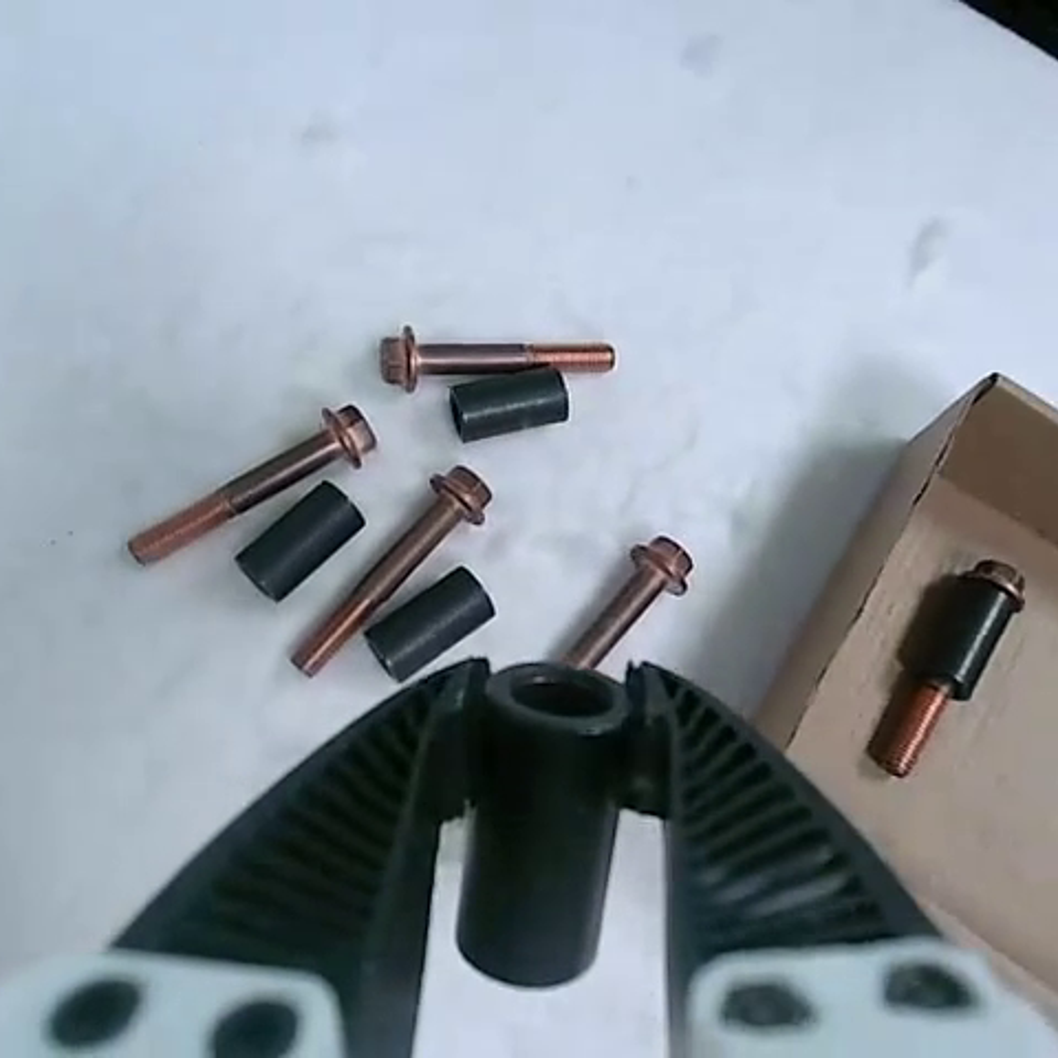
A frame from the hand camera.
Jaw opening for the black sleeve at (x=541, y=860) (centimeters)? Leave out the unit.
1.8

